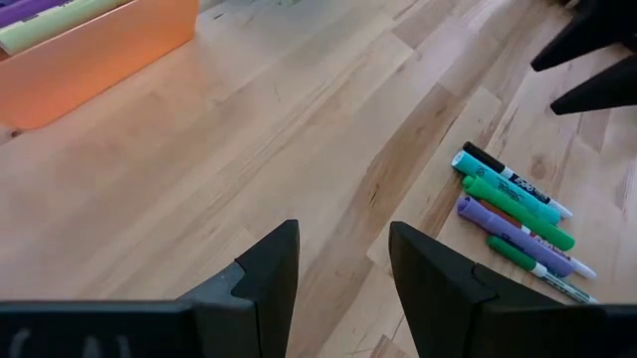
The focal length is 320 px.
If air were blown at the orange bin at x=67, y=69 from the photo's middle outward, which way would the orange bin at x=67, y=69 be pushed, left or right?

left

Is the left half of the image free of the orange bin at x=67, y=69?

no

